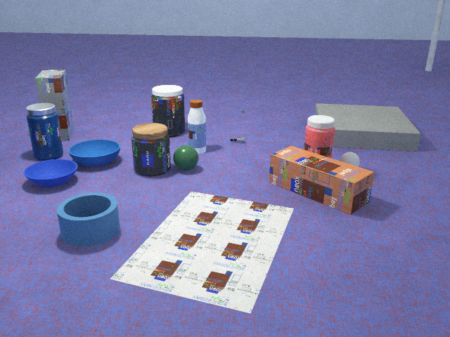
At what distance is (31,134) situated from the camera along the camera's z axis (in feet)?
3.271

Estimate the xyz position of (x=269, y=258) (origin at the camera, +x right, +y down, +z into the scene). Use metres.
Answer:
(0.069, 0.140, 0.673)

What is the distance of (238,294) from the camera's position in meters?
0.596

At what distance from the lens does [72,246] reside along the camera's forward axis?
0.699m

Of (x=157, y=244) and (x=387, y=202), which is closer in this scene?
(x=157, y=244)

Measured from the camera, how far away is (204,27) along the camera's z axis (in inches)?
126.05

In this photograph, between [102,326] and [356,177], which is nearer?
[102,326]

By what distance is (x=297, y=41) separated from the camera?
3.005 metres

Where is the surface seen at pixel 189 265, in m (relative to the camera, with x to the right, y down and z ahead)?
(-0.054, 0.146, 0.657)

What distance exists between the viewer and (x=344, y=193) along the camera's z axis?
2.608 feet

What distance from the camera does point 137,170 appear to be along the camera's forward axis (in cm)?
94.7

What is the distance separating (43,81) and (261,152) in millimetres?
569

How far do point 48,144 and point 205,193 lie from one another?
0.406 meters

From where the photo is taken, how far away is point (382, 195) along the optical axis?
0.873 metres

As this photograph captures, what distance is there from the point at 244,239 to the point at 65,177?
1.315 ft

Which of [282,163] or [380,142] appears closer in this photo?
[282,163]

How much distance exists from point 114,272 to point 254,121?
784 millimetres
